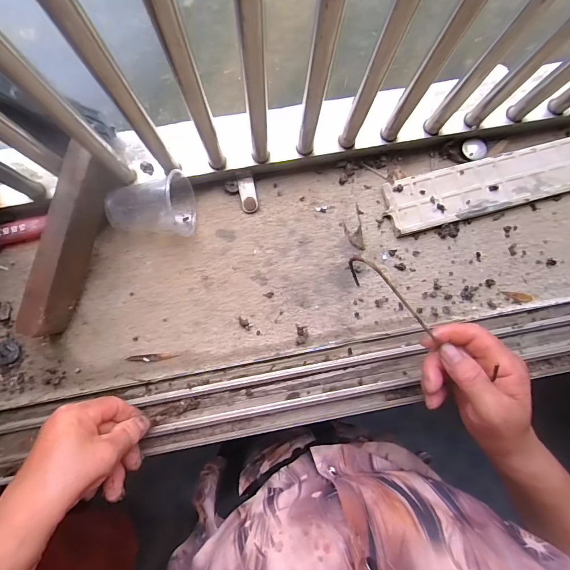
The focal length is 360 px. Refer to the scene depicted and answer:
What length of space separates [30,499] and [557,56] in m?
0.557

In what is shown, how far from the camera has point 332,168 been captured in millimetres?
437

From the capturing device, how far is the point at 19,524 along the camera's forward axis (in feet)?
0.788

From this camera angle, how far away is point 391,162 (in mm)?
433

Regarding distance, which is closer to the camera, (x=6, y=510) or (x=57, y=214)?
(x=6, y=510)

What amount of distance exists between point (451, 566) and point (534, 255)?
1.082 ft

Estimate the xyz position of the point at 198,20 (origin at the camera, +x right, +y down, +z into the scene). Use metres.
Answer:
(-0.416, -1.265, 1.720)

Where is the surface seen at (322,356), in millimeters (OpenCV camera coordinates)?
(40, 77, 386)

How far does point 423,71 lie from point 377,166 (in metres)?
0.138

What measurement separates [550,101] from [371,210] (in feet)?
0.766

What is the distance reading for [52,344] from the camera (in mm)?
390

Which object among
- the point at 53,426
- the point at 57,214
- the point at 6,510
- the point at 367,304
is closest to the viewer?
the point at 6,510

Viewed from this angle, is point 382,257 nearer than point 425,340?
No

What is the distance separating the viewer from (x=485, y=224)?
42.1 centimetres

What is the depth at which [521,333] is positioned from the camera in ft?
1.251

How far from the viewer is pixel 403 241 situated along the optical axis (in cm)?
42.2

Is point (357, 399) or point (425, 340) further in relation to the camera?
point (357, 399)

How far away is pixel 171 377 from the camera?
376 mm

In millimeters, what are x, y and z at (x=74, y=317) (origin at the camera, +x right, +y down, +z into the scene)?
(-231, 36, 394)

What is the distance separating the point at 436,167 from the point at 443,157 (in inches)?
0.58

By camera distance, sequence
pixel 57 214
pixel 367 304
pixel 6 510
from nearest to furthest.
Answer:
1. pixel 6 510
2. pixel 57 214
3. pixel 367 304

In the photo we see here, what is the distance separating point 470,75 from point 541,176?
0.567 feet

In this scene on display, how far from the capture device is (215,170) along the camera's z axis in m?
0.404
